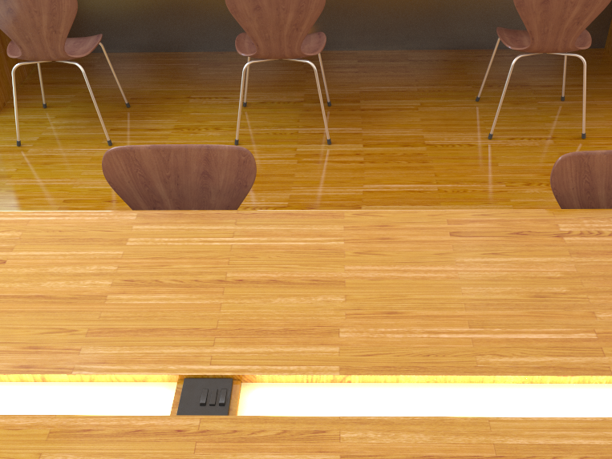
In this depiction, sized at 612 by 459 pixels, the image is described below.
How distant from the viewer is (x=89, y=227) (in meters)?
1.68

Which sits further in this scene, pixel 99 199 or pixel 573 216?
pixel 99 199

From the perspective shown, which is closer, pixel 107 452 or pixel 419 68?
pixel 107 452

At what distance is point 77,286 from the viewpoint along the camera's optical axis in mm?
1510

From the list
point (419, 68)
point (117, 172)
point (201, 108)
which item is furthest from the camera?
point (419, 68)

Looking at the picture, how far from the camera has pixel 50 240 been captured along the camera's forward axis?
1.64m

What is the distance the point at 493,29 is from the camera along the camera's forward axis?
3.84 meters

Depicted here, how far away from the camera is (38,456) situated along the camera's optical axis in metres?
1.17

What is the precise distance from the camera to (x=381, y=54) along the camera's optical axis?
3894mm

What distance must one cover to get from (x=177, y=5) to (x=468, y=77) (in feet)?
5.19

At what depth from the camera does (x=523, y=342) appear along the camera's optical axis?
135cm

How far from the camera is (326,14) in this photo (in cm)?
382

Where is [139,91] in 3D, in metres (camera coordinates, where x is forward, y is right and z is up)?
(3.60, -0.83, 0.69)

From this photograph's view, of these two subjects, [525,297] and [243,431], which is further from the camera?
[525,297]

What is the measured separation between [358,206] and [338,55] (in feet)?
4.66

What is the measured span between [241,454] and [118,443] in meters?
0.21

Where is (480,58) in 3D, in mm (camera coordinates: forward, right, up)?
(3817, 937, 914)

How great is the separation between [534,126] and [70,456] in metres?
2.63

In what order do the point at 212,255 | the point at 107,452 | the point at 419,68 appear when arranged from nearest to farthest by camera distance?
the point at 107,452, the point at 212,255, the point at 419,68

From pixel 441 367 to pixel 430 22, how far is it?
2.90m

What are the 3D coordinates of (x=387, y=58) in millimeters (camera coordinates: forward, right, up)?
(3845, 437, 919)

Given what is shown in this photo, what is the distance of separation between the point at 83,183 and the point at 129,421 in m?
1.89

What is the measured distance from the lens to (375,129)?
324 centimetres
